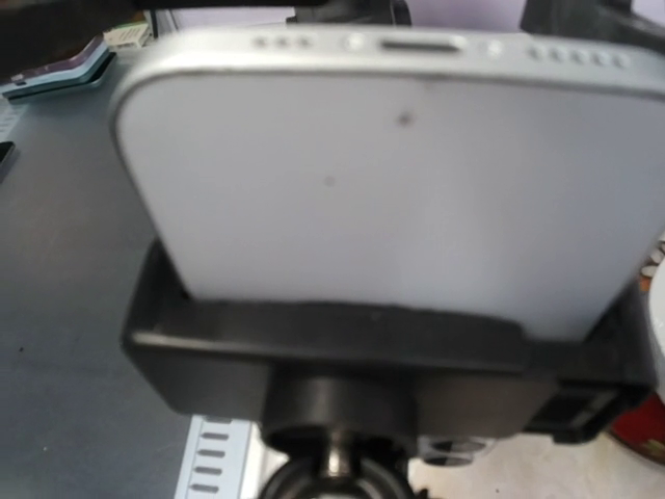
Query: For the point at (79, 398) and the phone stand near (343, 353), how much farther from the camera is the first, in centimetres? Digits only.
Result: 27.0
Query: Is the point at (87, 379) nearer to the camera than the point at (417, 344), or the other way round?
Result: point at (417, 344)
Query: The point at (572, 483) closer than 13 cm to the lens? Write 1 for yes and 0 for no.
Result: 0
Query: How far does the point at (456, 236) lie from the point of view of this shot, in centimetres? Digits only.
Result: 6.3
